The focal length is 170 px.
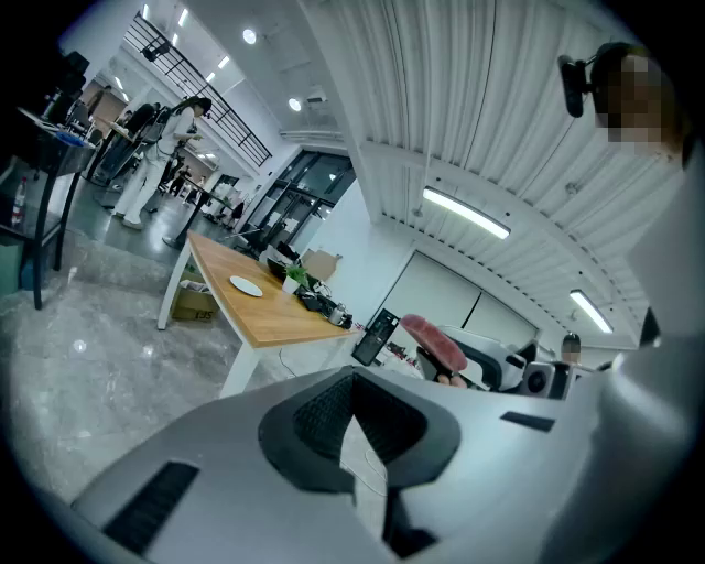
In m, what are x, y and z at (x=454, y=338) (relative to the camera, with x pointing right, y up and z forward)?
(0.112, -0.059, 0.163)

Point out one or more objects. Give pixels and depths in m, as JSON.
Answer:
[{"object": "meat", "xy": [431, 342], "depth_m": 0.138}]

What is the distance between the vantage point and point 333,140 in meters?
4.636

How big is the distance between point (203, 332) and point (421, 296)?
12.405ft

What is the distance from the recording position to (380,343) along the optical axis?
2974 millimetres

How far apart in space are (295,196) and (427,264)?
4.690 metres

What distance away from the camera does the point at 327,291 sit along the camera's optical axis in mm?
1303

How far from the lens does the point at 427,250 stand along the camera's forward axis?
11.909ft

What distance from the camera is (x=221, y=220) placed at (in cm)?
467.5

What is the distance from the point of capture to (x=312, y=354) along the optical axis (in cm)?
223.5

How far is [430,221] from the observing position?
3.068m

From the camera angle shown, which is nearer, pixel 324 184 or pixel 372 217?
pixel 372 217

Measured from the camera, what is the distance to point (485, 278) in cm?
320.2

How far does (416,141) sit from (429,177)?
0.571m

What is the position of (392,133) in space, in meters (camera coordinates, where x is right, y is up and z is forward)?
(0.522, 1.977, 1.708)

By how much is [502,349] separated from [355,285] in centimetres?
377.7

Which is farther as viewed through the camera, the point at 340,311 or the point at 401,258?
the point at 401,258

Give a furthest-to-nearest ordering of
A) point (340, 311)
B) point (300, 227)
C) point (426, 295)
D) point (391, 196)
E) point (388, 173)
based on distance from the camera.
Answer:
point (300, 227)
point (426, 295)
point (391, 196)
point (388, 173)
point (340, 311)
